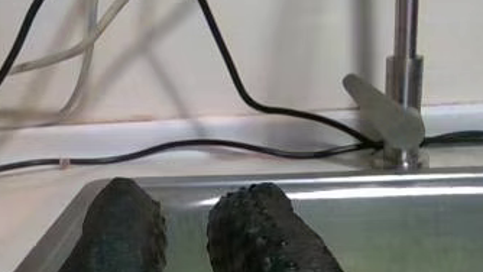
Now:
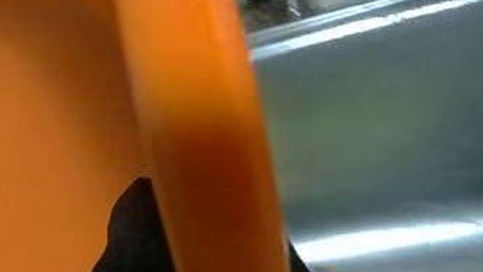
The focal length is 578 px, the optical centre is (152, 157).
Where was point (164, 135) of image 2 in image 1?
moved
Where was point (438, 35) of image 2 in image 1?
out of view
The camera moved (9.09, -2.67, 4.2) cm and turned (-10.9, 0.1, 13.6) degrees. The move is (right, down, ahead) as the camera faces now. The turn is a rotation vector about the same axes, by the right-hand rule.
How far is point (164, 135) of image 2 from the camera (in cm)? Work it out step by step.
Match in image 1: it moved, so can't triangulate
Depth by eye: about 6.1 cm
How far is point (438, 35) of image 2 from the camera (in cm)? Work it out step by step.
Match in image 1: out of view, so can't triangulate
Depth by eye: about 37.9 cm
